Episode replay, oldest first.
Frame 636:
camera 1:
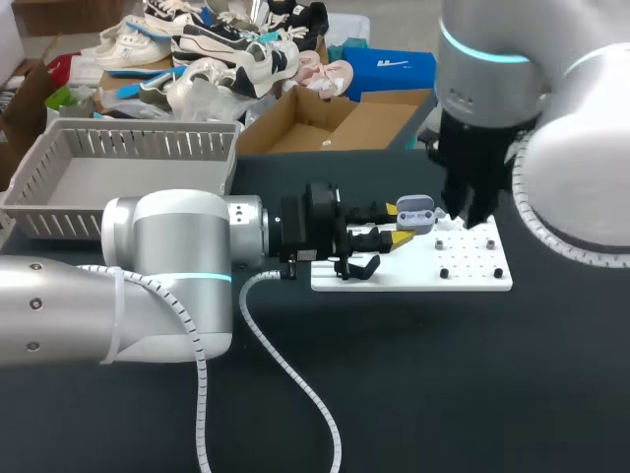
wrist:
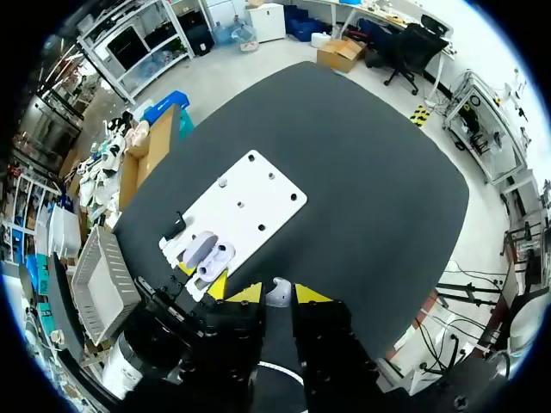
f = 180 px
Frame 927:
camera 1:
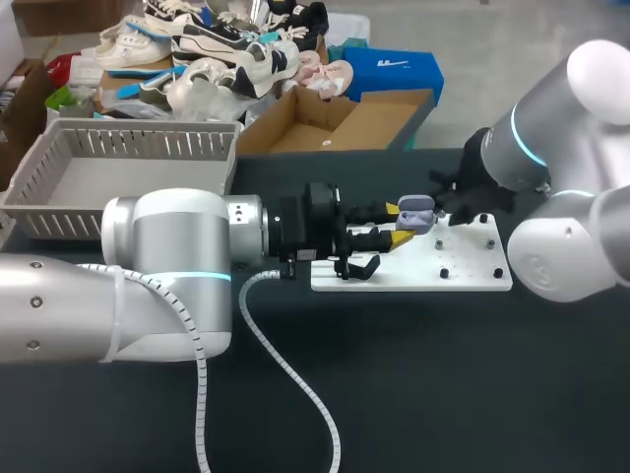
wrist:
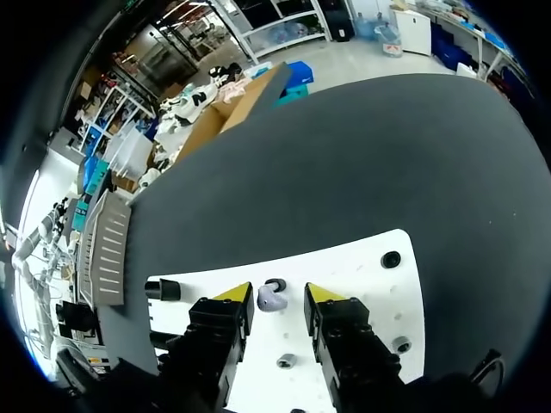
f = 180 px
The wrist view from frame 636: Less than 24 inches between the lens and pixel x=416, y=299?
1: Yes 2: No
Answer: 1
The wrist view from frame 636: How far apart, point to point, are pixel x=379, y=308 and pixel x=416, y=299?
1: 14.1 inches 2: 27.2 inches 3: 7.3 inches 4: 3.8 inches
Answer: 4
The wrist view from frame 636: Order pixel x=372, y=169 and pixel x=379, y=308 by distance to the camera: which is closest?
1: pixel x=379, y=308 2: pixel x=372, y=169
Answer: 1
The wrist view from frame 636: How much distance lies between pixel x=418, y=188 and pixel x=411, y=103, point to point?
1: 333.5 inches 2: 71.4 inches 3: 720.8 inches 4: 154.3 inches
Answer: 2
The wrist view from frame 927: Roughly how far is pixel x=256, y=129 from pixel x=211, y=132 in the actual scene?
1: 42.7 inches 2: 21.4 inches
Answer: 2
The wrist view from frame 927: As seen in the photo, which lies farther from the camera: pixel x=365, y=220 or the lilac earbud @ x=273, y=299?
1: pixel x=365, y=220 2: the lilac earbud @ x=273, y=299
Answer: 1
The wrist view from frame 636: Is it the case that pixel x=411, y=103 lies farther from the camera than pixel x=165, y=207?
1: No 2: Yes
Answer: 2
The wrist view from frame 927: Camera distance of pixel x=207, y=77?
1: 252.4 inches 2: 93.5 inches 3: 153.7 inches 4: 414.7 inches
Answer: 2
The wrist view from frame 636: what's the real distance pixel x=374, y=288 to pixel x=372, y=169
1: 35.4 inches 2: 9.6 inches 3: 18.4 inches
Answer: 2
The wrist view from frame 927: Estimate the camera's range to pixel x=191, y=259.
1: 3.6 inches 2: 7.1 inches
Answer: 2
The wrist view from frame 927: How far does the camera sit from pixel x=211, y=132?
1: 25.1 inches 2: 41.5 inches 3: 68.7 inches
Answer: 1
